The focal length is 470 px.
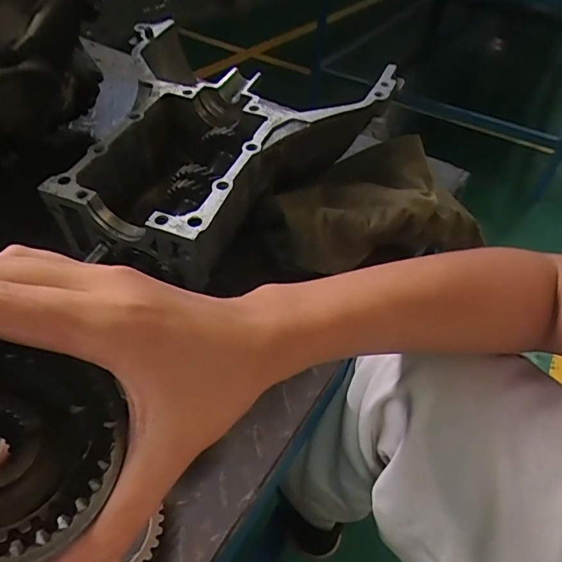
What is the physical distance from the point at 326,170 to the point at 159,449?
1.338 ft

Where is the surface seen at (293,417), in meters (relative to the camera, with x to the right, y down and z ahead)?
(0.009, 0.099, 0.341)

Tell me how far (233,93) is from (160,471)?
1.309ft

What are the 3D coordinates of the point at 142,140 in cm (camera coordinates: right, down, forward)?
(-12.9, -13.1, 44.2)

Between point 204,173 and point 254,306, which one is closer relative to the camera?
point 254,306

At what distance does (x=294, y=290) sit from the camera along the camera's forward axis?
9.74 inches

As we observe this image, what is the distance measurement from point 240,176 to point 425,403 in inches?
8.84

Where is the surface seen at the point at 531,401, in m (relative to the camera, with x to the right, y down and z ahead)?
(0.162, 0.078, 0.305)

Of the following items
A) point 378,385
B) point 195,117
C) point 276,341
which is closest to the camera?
point 276,341

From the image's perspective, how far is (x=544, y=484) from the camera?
292mm

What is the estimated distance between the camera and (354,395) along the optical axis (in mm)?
367

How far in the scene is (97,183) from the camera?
39.6 centimetres

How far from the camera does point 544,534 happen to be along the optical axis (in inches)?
11.50

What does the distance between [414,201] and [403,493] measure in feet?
0.838

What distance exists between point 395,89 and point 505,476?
1.152 feet

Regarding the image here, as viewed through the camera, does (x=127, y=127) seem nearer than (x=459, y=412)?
No

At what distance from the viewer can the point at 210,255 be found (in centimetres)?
38.1

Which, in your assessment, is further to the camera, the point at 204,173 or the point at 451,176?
the point at 451,176

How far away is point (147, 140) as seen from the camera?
44.8 cm

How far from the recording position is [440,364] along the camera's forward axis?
30.4 centimetres

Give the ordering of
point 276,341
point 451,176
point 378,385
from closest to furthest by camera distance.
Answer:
point 276,341 → point 378,385 → point 451,176

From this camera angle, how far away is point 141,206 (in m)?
0.451

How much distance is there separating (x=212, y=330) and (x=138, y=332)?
3.5 cm
